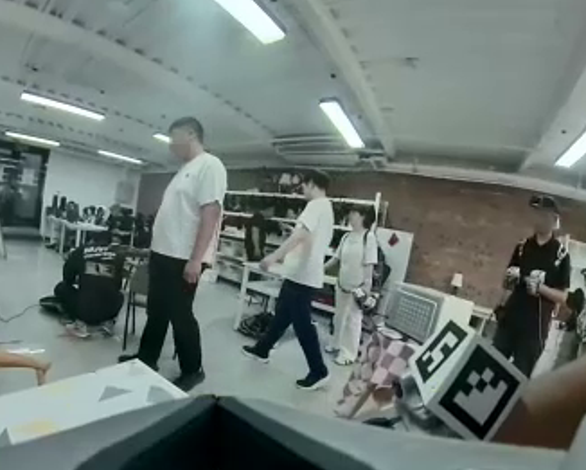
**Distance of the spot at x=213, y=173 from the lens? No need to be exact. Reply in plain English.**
1.5m.

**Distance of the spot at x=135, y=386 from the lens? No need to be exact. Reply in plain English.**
0.4m.

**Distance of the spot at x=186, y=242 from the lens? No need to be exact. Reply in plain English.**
1.5m.

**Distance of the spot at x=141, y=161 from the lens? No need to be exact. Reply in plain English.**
4.5m.

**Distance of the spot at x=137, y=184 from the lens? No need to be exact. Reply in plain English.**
4.7m.

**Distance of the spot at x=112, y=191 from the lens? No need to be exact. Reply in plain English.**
4.4m.

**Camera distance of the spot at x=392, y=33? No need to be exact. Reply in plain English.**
Around 2.0m.

